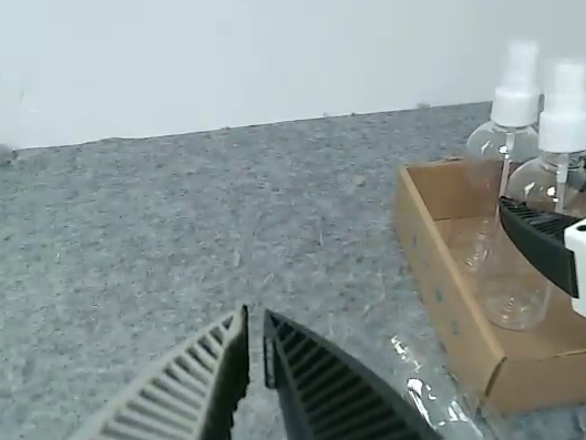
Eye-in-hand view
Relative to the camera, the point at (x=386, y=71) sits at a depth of 575 millimeters.
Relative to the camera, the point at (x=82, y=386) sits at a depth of 336 millimeters.
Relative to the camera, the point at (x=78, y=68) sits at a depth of 548 millimeters.
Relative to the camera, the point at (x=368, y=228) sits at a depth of 436 millimeters.
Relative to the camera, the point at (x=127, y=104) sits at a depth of 573 millimeters.
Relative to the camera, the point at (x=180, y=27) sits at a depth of 534 millimeters.
